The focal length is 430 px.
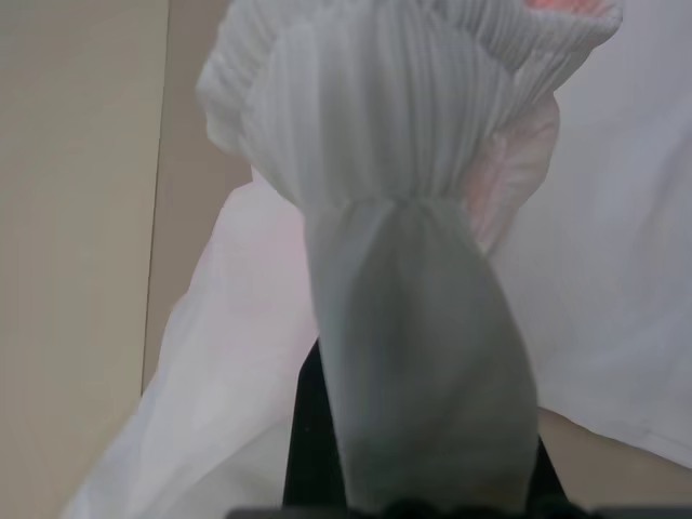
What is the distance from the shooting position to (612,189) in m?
0.173

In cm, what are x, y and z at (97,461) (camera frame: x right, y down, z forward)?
(-12.7, 10.6, 21.6)

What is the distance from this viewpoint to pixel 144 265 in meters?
0.256

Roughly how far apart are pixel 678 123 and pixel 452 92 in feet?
0.534

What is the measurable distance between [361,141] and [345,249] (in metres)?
0.017

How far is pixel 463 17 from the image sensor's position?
2.63 inches

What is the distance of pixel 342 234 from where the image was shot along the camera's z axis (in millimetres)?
68

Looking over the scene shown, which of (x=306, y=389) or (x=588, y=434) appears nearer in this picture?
(x=306, y=389)

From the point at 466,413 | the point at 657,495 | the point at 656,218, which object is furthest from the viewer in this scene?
the point at 656,218

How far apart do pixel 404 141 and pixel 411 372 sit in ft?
0.117

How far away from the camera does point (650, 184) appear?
0.553ft

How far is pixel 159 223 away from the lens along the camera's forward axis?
0.843 feet

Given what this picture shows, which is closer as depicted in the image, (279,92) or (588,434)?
(279,92)

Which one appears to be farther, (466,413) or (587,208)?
(587,208)

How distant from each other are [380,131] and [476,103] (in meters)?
0.017

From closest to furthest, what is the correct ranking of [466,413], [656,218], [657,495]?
[466,413] < [657,495] < [656,218]

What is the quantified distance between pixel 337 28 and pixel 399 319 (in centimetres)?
4.5

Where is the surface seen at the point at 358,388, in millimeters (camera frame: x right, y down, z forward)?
(2, 20, 63)

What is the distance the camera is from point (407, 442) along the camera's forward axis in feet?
0.201

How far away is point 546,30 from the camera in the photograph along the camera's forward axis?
7.2cm

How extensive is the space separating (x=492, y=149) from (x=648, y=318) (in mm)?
119

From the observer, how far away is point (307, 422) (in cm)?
7.0

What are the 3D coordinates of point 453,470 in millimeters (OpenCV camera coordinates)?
(16, 31, 61)
